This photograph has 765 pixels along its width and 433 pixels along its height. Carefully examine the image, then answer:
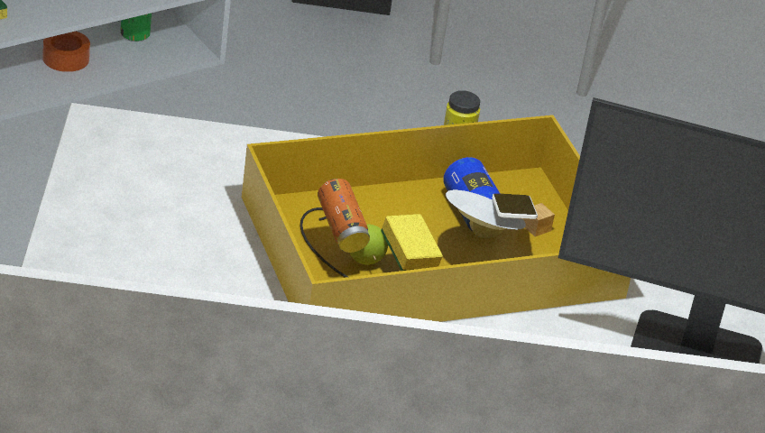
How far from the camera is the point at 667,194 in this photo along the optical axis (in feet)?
11.85

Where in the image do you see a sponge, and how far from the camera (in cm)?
(410, 242), 379.4 cm

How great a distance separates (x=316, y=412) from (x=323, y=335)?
14.9 centimetres

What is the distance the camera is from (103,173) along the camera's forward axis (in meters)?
4.00

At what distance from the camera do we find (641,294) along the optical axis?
12.823 ft

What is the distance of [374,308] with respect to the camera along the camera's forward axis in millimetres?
3708

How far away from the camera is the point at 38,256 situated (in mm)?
3786

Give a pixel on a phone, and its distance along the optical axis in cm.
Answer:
[514,206], 386.2 cm

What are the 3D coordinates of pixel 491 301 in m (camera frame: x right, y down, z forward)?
(0.188, 0.148, 3.789)

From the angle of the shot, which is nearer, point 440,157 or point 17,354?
point 17,354

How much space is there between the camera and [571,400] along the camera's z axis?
10.310ft

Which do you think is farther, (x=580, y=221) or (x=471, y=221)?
(x=471, y=221)

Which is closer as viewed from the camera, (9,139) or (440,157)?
(440,157)

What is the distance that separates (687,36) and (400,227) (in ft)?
7.17

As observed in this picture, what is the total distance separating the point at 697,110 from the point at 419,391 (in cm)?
253.6

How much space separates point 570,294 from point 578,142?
5.054ft

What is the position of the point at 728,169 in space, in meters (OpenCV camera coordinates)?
(0.562, -0.077, 3.551)

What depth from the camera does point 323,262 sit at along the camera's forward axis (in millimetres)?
3864

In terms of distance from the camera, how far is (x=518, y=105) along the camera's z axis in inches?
213.98
